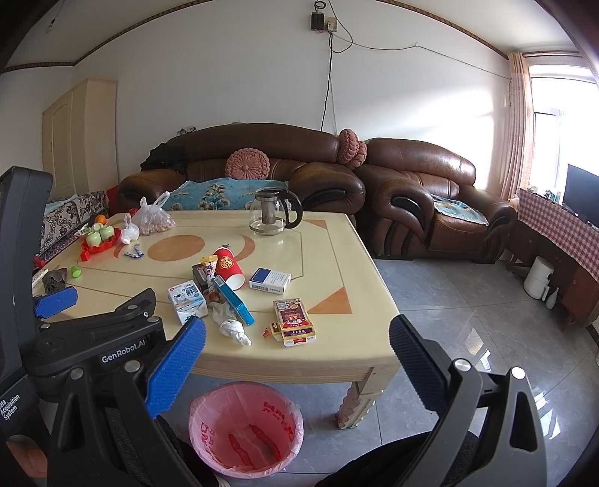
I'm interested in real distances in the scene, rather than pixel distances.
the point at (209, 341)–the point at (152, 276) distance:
30.7 cm.
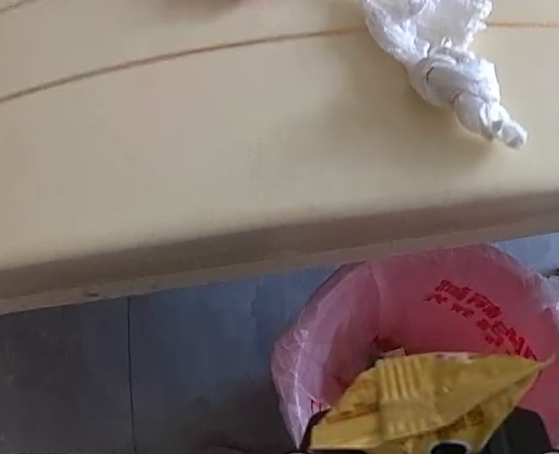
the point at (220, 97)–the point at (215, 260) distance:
8.9 cm.
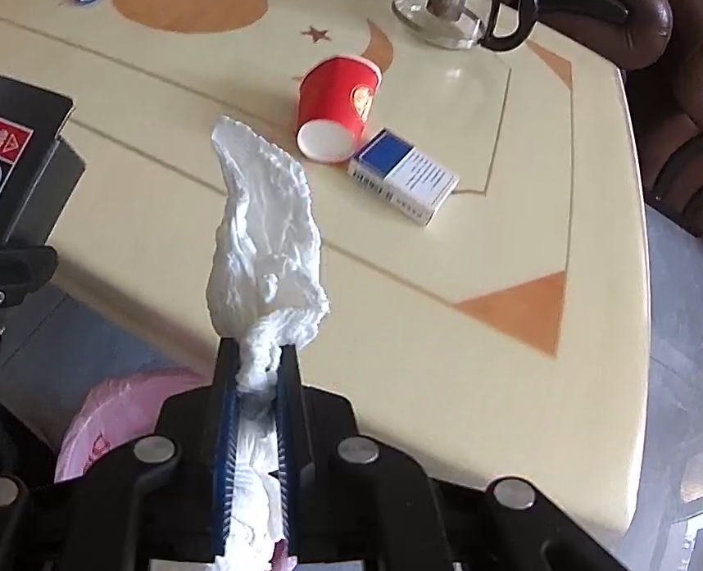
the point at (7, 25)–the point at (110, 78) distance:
20.1 cm.
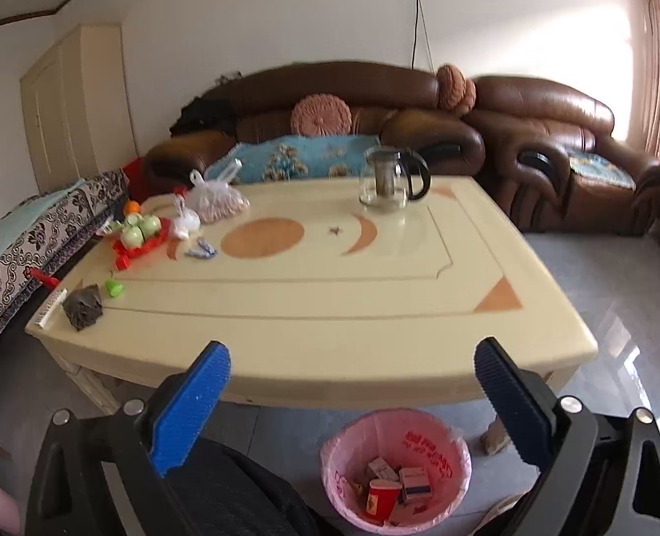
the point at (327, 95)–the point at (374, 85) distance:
30.6 cm.
